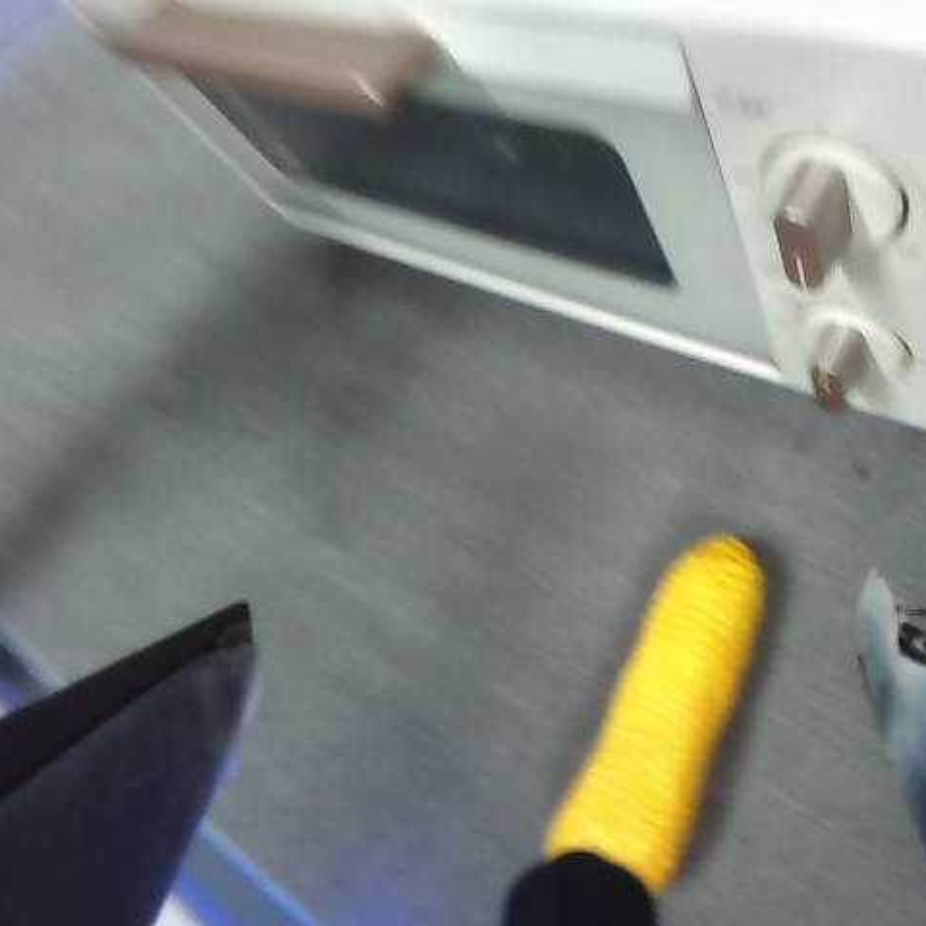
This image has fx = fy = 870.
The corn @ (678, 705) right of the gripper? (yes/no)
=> Yes.
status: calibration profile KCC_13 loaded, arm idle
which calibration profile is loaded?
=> KCC_13
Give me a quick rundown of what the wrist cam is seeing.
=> A white appliance with a dark window, a brown handle and two brown knobs sits at the top of the view, on a grey surface. Below it lies a long yellow object that looks like a toy corn cob, with something black at its lower end. A dark pointed shape sticks in from the lower left, and part of a pale blue-grey object shows at the right edge.
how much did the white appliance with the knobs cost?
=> Can't tell its price from a photo.
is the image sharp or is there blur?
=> Noticeable motion blur, especially on the left
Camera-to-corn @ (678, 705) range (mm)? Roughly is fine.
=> 304 millimetres.
